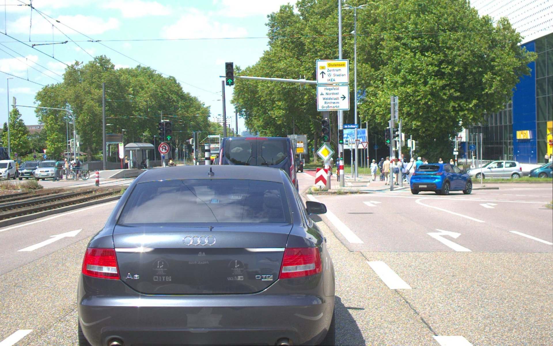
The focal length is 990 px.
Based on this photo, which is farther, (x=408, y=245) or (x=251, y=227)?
(x=408, y=245)

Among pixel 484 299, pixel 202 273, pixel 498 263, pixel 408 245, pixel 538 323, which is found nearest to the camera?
pixel 202 273

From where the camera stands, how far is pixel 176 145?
53651 mm

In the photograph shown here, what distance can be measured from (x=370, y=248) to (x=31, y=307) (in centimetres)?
765

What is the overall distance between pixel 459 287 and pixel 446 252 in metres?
4.34

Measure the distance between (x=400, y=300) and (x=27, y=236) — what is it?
1032cm

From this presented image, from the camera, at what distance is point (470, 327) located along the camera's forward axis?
8.76 m

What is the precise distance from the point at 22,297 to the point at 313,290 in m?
5.23

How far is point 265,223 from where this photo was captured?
21.5 feet

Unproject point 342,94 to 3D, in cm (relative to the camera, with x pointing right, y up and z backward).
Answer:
(323, 356, -4745)

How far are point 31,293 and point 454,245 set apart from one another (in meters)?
8.37

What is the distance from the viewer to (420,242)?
17663 millimetres

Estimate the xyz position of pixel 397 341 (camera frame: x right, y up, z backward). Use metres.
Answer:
(1.01, -1.40, -8.09)

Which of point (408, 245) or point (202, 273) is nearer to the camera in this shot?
point (202, 273)

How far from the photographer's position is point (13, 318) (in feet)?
30.1

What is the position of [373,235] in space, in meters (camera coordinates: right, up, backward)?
(1.91, -1.26, -18.96)

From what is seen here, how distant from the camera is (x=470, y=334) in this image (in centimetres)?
842

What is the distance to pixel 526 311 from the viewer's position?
9.81 m

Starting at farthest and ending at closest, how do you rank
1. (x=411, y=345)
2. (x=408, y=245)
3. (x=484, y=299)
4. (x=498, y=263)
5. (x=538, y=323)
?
(x=408, y=245)
(x=498, y=263)
(x=484, y=299)
(x=538, y=323)
(x=411, y=345)

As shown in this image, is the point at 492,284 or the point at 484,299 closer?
the point at 484,299

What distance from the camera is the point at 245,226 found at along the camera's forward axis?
6.34 m

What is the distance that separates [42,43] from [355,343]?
27172mm

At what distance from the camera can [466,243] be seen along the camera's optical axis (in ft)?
57.5
